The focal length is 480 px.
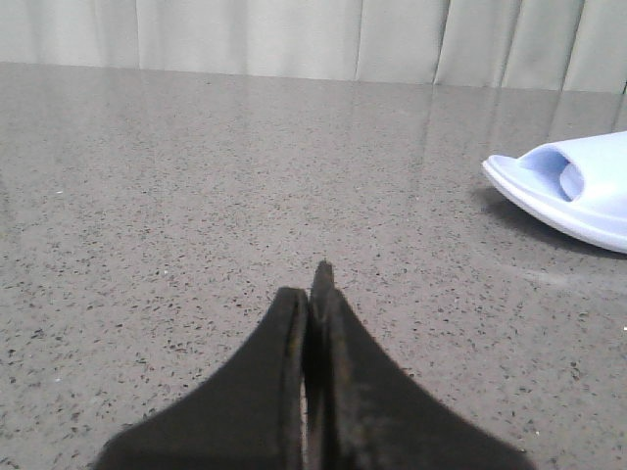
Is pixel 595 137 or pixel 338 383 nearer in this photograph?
pixel 338 383

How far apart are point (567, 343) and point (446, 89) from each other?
535mm

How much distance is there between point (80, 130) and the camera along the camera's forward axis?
0.46 m

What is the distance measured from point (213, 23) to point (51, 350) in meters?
0.58

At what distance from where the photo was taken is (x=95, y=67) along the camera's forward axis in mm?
715

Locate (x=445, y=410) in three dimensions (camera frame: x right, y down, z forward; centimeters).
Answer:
(1.8, 2.7, 6.7)

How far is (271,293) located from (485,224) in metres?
0.16

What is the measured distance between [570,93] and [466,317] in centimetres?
60.8

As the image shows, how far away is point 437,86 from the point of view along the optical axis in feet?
2.35

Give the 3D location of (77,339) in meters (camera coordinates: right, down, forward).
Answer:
(-0.104, 0.055, 0.213)

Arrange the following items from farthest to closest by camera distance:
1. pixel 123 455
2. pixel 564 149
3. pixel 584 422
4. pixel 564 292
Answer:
pixel 564 149
pixel 564 292
pixel 584 422
pixel 123 455

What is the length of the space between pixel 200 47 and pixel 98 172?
387 millimetres

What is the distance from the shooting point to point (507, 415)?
18.7cm

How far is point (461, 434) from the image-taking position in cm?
6.0

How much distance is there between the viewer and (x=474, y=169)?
0.42 meters

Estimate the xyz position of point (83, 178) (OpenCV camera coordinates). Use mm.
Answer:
(-173, -26, 363)

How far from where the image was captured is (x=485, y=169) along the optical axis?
0.34 m

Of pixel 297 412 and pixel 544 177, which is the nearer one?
pixel 297 412

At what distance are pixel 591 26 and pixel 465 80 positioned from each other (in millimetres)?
185

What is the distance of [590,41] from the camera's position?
2.303 feet

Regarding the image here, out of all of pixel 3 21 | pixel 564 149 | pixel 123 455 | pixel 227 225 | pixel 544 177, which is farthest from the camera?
pixel 3 21

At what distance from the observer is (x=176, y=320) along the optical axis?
0.23m
